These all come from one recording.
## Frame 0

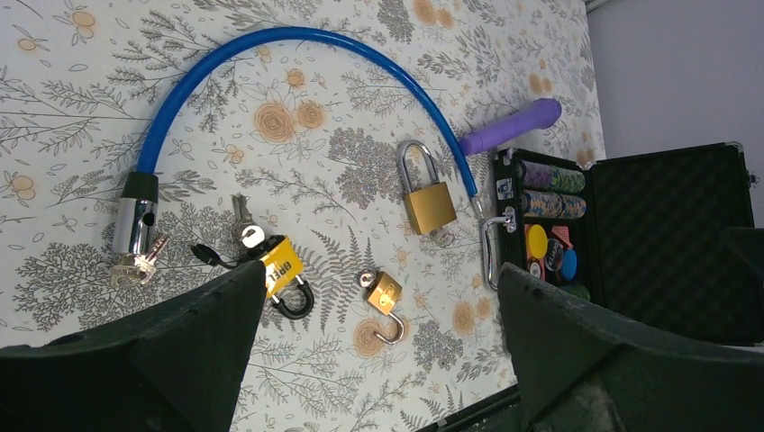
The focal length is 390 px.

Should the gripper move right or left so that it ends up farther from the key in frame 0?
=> Right
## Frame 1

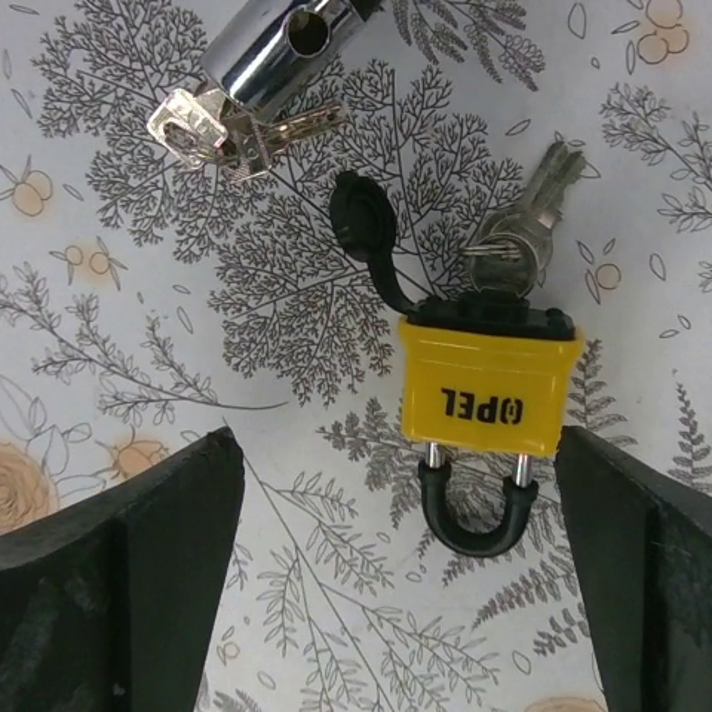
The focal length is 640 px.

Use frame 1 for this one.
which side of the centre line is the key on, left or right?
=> Right
